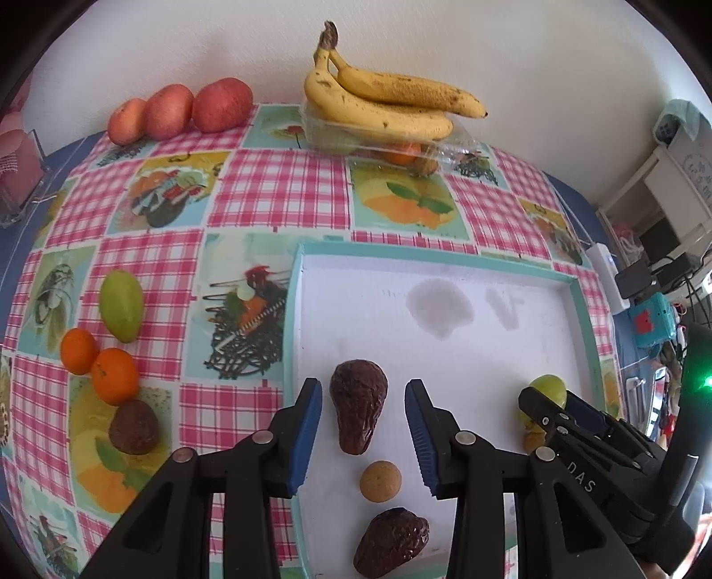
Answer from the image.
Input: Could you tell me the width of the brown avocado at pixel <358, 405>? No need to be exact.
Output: Approximately 3 centimeters.
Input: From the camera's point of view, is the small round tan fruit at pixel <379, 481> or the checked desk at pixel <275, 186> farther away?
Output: The checked desk.
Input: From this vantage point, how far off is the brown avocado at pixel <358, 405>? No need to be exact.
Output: Approximately 14 centimeters.
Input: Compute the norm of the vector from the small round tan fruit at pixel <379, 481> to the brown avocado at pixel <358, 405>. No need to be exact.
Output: Approximately 5 centimeters.
